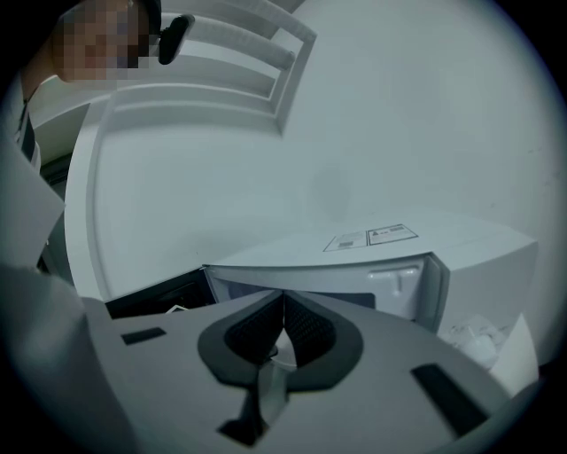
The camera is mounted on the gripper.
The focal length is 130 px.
The point at (x=286, y=113) lies at roughly 64.0 cm from the camera.
The depth of the point at (x=326, y=105) is 45.4 cm.
A string stretched from the point at (x=222, y=116) to the microwave at (x=399, y=244) would measure 80.7 cm.
The microwave at (x=399, y=244) has a depth from the camera of 8.7 cm.
Measured from the camera, the closer of the point at (x=222, y=116) and the point at (x=352, y=306) is the point at (x=352, y=306).
